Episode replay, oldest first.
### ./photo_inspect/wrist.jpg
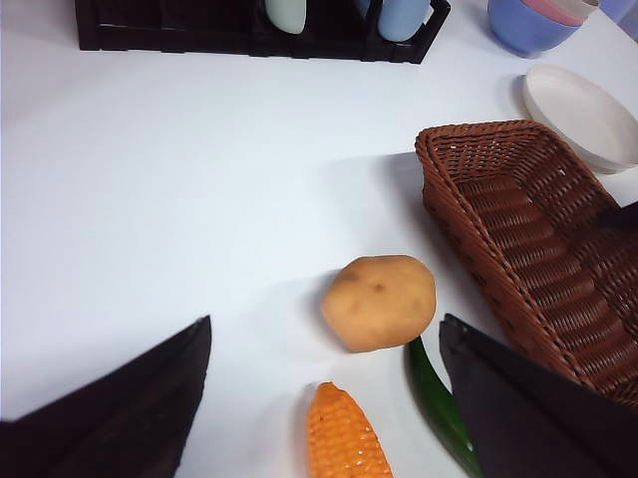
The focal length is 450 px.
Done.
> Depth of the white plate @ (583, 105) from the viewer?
69.2 cm
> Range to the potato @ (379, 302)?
29.2 cm
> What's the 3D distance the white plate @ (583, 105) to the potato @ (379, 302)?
59.0 cm
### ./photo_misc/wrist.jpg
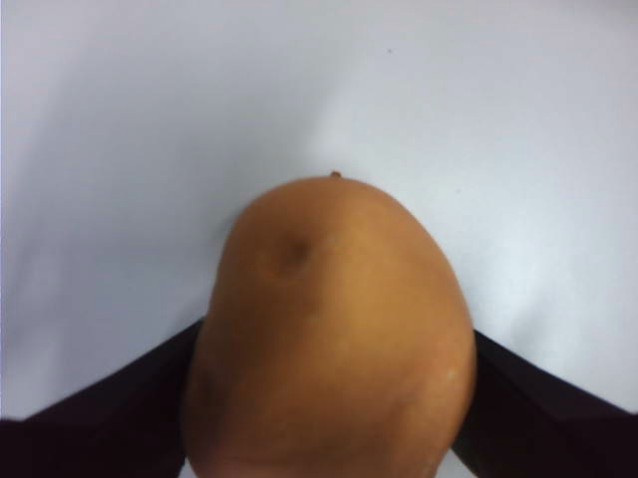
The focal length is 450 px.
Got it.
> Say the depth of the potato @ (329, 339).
7.8 cm
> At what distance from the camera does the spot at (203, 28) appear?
15.5 cm
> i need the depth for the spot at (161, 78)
15.6 cm
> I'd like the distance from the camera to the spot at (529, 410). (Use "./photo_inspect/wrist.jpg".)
8.6 cm
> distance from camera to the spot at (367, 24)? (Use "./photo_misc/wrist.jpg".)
15.4 cm
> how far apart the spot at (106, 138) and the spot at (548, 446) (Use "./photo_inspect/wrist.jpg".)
38.2 cm
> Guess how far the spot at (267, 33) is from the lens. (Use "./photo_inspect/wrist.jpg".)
48.9 cm
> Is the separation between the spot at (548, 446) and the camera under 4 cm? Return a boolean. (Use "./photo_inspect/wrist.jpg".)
False
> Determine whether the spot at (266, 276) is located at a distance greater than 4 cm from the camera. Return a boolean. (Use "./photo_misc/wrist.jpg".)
True
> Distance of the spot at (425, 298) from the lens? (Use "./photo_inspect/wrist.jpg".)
30.7 cm
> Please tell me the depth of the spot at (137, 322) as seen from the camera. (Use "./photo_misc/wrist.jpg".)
15.3 cm
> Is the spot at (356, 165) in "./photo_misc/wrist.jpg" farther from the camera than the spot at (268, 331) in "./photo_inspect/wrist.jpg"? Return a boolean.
False
